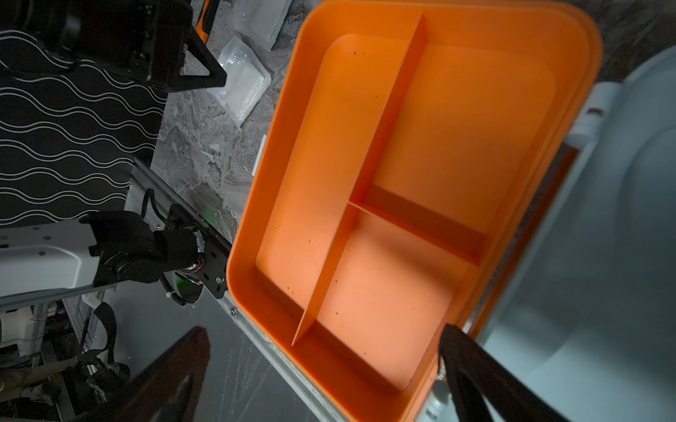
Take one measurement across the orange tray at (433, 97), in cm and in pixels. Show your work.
Real size ≈ 16.4 cm
Opposite edges: (274, 114), (510, 238)
Size in pixels = √((510 − 274)² + (238 − 114)²) = 267 px
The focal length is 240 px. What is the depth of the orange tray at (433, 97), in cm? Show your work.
Distance from the camera = focal length × real size ÷ size in pixels = 240 × 16.4 ÷ 267 = 14.7 cm
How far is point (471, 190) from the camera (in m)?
0.13
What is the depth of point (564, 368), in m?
0.12
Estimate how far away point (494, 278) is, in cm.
12.8
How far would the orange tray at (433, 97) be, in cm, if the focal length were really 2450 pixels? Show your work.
Distance from the camera = focal length × real size ÷ size in pixels = 2450 × 16.4 ÷ 267 = 150.5 cm
